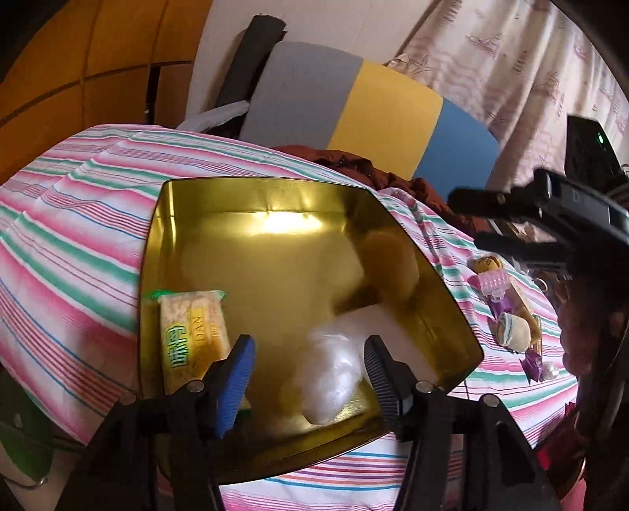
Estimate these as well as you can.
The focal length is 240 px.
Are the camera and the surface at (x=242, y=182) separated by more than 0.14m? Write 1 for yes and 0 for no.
1

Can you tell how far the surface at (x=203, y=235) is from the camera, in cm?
Close to 24.9cm.

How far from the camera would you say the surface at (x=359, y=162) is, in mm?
Approximately 665mm.

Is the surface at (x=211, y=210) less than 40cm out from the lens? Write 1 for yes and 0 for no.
1

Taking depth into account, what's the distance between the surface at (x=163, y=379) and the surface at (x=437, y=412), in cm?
Looks like 15.7cm.

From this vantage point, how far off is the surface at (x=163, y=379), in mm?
The depth is 130mm.

